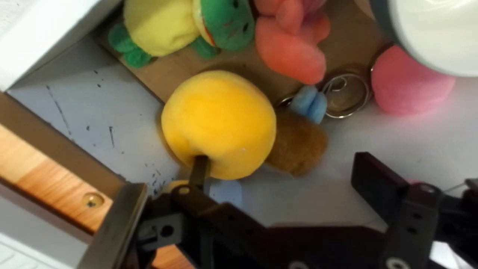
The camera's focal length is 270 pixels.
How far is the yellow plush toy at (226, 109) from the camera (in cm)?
14.6
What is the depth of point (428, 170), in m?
0.14
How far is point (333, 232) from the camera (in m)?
0.09
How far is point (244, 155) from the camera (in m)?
0.15
